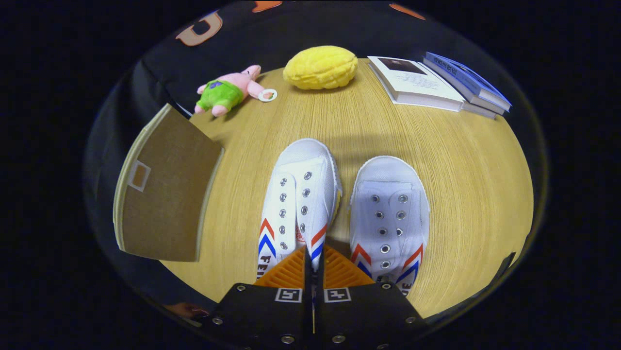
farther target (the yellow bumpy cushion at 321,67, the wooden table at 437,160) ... The yellow bumpy cushion.
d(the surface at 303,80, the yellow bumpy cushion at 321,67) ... 49 mm.
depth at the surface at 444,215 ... 143 mm.
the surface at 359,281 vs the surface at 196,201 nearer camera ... The surface at 359,281.
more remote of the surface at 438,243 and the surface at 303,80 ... The surface at 303,80.
